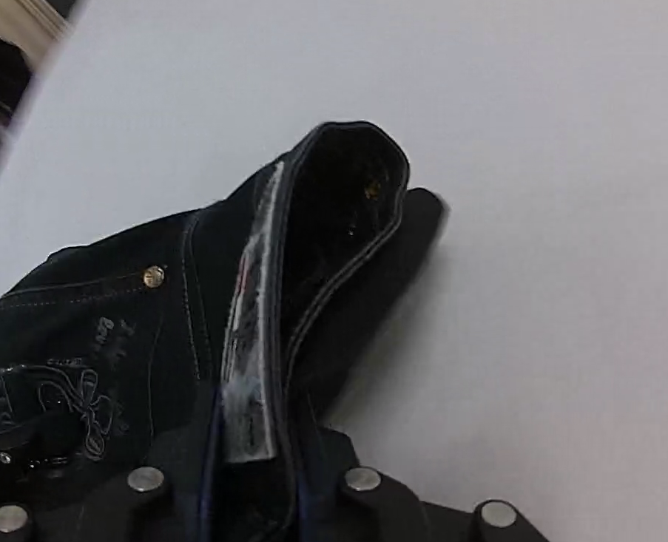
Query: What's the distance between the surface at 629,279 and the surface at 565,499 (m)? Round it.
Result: 0.12 m
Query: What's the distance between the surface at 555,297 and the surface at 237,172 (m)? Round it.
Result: 0.24 m
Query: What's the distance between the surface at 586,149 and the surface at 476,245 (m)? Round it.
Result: 0.11 m
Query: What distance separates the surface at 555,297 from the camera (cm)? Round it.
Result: 23 cm
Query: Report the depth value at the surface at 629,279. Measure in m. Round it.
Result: 0.22 m
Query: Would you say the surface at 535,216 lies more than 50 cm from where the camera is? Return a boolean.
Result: false
